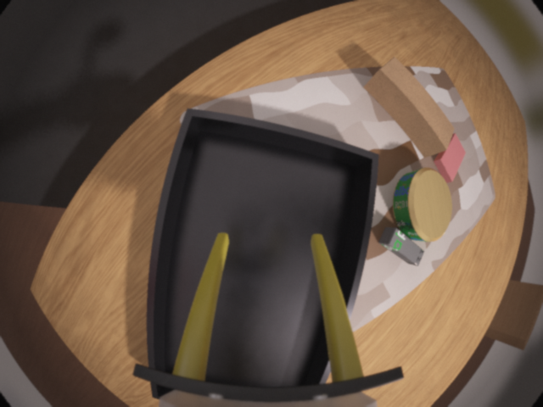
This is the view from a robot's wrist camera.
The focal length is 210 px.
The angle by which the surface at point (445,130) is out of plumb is 90°.
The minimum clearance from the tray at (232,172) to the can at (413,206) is 0.048 metres.
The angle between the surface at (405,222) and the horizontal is 90°.
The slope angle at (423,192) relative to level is 0°.
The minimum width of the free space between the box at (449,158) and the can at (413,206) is 0.037 metres.
